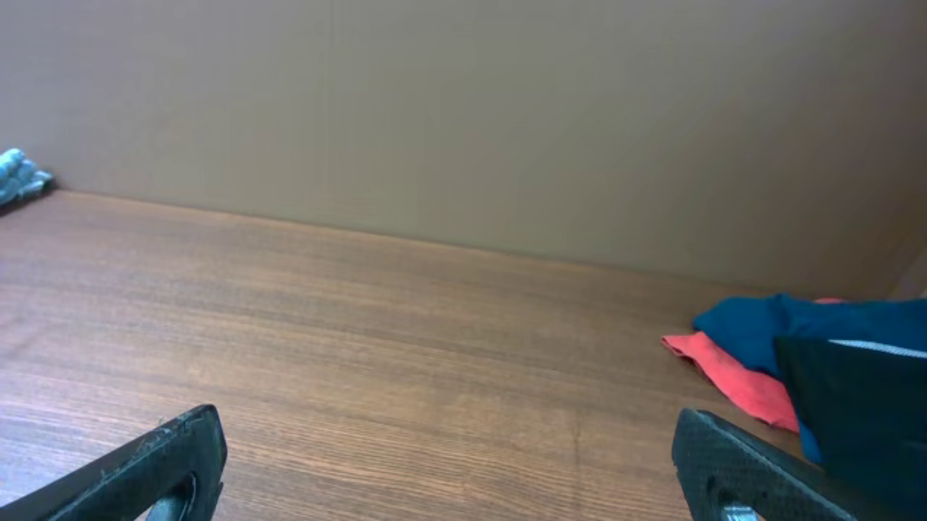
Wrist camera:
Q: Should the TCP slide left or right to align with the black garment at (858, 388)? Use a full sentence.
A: In this image, the black garment at (858, 388) sits on the gripper's right.
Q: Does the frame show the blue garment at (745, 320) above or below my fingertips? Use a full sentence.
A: In the frame, the blue garment at (745, 320) is above the fingertips.
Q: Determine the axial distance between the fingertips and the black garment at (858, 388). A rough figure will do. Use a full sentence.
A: Measured along the approach axis, the fingertips are short of the black garment at (858, 388) by 21 cm.
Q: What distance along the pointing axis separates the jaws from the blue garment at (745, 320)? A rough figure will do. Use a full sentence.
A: Counting only the direction the gripper points, the blue garment at (745, 320) is ahead of the jaw tips by 31 cm.
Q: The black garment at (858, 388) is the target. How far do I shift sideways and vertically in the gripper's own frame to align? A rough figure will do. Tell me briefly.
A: Shift 30 cm right and 16 cm down.
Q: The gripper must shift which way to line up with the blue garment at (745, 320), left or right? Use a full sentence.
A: In this image, the blue garment at (745, 320) sits on the gripper's right.
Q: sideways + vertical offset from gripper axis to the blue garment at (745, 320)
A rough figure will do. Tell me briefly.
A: It's 27 cm right and 17 cm down.
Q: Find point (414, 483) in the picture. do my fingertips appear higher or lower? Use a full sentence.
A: In the picture, the fingertips appear higher than point (414, 483).
